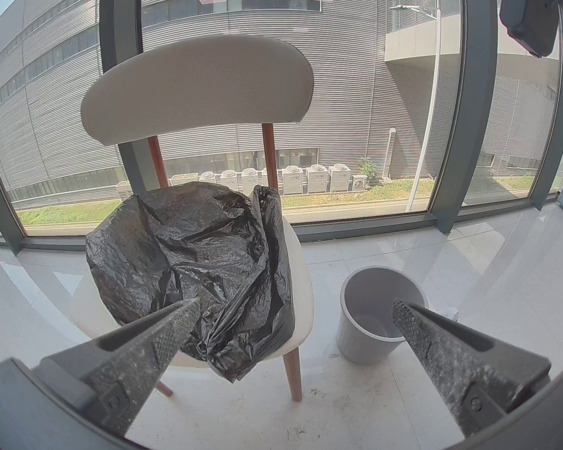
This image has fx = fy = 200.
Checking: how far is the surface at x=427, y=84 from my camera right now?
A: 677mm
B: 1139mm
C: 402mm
A
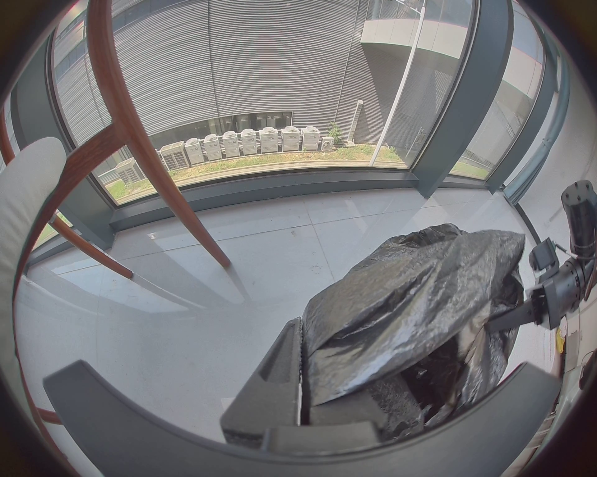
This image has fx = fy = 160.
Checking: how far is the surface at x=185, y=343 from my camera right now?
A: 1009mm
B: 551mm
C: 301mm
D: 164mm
C
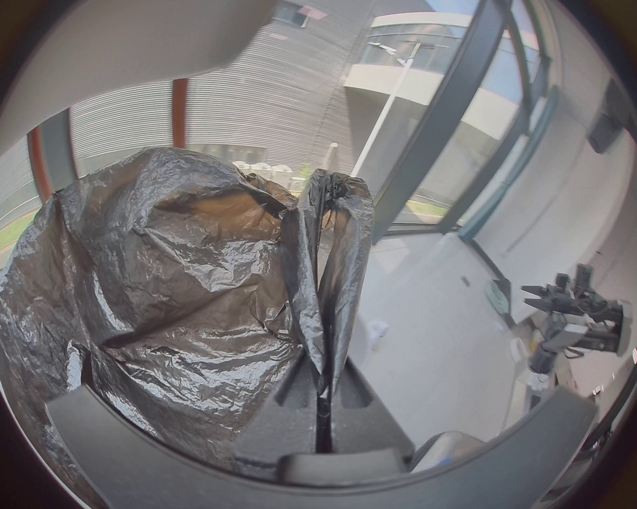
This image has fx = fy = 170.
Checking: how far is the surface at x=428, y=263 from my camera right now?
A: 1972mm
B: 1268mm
B
